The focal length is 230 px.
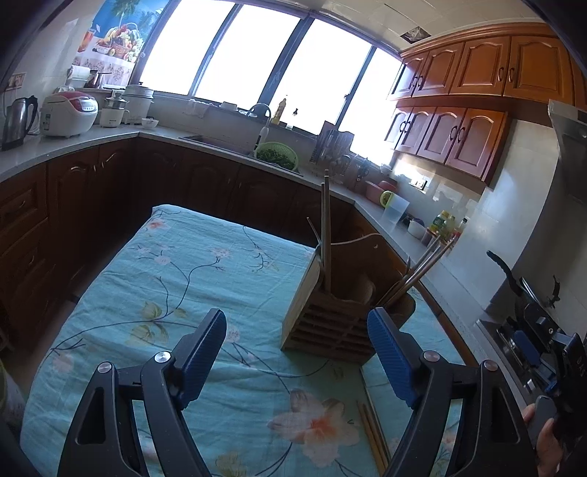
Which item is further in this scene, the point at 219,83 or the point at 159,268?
the point at 219,83

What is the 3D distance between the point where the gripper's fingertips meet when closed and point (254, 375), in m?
0.17

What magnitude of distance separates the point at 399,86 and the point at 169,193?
1.93m

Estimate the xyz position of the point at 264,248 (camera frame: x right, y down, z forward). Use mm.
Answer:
(-75, -6, 510)

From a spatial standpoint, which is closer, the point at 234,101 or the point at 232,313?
the point at 232,313

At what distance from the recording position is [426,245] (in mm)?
1117

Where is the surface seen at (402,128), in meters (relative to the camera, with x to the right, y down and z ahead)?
(0.822, -0.955, 1.437)

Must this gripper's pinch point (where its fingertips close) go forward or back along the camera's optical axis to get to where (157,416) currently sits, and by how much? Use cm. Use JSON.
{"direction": "back", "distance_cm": 8.9}

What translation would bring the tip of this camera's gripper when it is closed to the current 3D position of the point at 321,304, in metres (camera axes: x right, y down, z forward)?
(0.028, 0.027, 0.126)

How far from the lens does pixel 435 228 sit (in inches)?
48.23

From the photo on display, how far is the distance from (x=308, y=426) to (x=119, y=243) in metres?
1.57

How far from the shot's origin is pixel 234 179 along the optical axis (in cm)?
120.8

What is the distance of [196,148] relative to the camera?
3.539 ft

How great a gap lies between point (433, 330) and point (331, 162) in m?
1.38

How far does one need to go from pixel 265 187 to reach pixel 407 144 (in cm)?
107.0

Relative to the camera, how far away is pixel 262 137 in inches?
57.69

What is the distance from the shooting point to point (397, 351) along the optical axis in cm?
7.7

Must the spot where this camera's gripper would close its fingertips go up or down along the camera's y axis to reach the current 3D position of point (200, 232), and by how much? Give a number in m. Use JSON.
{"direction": "up", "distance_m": 0.075}

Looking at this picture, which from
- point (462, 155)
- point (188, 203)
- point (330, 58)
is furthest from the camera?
point (330, 58)

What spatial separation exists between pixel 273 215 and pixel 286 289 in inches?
38.57

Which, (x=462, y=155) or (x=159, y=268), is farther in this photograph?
(x=462, y=155)

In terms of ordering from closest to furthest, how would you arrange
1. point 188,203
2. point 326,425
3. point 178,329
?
point 326,425 < point 178,329 < point 188,203

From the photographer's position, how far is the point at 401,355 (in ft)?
0.24

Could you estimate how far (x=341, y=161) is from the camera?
1.56 meters

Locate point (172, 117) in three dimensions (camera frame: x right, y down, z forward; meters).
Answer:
(-1.005, -1.077, 1.373)

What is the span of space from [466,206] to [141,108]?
2.27 m

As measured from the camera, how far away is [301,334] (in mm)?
282
